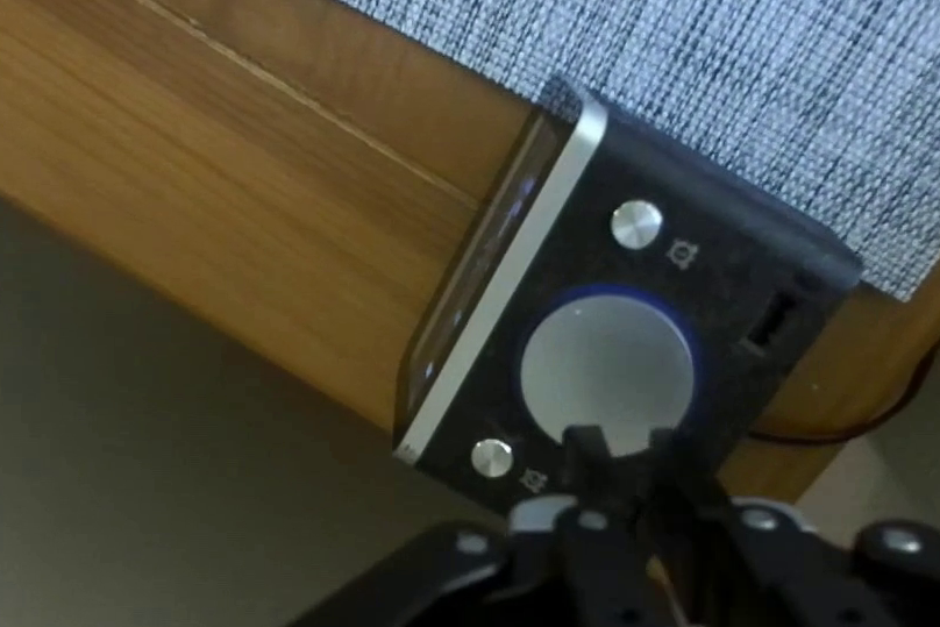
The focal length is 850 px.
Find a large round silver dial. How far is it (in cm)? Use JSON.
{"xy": [603, 364], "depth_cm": 18.5}
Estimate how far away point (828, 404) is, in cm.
25.0
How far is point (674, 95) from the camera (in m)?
0.229
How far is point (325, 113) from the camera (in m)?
0.250
